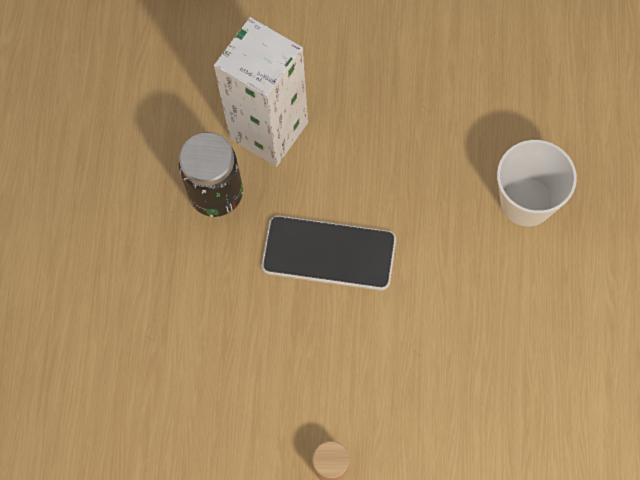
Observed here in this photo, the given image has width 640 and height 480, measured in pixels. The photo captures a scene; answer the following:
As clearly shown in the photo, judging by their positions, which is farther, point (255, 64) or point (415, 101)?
point (415, 101)

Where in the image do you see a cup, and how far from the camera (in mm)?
(534,181), 1489 mm

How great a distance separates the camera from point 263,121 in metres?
1.39

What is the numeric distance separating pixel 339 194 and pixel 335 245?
6.8 centimetres

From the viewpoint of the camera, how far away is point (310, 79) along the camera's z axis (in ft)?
5.07

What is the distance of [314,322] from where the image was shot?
144.2 centimetres

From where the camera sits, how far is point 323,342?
1.43 metres

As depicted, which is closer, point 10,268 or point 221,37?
point 10,268

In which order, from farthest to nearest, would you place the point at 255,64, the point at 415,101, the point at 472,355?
the point at 415,101 → the point at 472,355 → the point at 255,64

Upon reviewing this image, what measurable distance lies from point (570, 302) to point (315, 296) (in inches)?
11.66

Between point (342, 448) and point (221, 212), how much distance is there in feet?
1.05

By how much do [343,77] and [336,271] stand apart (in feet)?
0.84

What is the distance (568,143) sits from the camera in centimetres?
150.9

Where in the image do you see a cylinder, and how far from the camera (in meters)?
(331, 461), 1.340 meters

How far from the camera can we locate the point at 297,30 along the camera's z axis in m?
1.57

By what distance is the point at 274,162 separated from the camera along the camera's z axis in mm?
1495

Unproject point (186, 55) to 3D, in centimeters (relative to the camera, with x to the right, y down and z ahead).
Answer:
(-16.7, -23.1, 155.8)

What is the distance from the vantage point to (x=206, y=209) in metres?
1.46

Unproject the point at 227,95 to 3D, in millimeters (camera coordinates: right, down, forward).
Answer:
(-103, -161, 1390)
